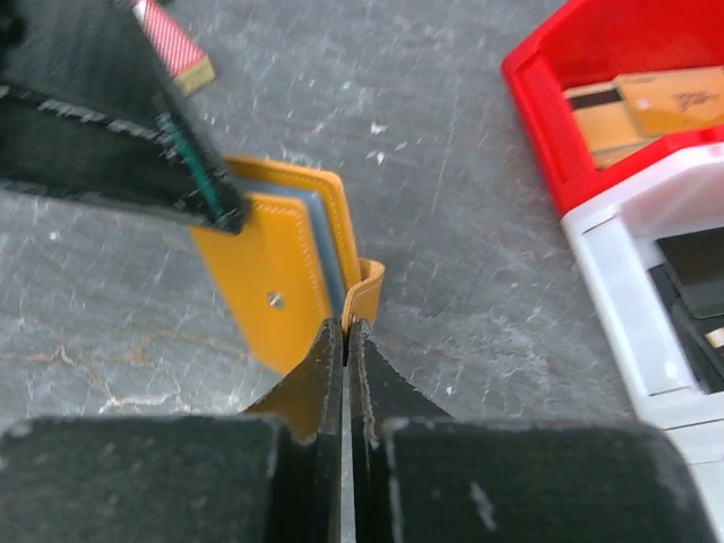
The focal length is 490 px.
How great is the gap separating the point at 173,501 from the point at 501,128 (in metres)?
0.348

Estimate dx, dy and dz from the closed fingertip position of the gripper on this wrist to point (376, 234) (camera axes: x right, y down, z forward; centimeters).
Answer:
(1.3, -4.0, 16.0)

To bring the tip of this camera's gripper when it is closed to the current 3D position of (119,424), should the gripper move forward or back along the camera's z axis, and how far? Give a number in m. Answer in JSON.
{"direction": "back", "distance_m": 0.116}

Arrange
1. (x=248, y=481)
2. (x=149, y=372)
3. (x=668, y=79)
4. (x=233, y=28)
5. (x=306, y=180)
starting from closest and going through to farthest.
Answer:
(x=248, y=481), (x=306, y=180), (x=149, y=372), (x=668, y=79), (x=233, y=28)

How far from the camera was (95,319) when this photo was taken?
29.1 centimetres

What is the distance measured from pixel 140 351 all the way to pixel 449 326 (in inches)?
7.11

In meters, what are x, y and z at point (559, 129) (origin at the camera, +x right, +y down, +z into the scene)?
(0.117, -0.085, 0.292)

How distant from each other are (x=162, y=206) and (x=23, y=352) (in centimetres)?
20.4

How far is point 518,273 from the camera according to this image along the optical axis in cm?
29.7

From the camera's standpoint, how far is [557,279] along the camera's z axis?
0.967 ft

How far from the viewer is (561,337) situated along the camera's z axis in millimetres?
280

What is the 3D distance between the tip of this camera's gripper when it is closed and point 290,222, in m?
0.040

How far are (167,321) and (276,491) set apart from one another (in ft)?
0.908

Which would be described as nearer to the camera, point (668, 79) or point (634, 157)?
point (634, 157)

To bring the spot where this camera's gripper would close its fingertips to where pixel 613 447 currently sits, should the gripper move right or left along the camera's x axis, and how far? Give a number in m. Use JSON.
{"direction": "right", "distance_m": 0.021}

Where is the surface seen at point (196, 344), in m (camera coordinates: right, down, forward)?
(-0.097, 0.043, 0.283)

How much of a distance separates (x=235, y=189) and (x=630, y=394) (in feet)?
0.694

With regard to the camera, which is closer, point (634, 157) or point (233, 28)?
point (634, 157)

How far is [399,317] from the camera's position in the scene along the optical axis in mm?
287

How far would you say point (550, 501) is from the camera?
0.031 m

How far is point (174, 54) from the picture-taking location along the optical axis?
1.147 feet

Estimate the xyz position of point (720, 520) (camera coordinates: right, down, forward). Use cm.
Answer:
(15.1, 10.5, 20.7)

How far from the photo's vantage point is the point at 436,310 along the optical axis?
0.289 metres

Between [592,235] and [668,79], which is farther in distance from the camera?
[668,79]

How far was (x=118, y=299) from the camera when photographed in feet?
0.969

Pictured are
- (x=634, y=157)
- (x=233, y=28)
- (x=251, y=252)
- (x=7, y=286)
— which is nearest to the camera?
(x=251, y=252)

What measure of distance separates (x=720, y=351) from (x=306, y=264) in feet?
0.788
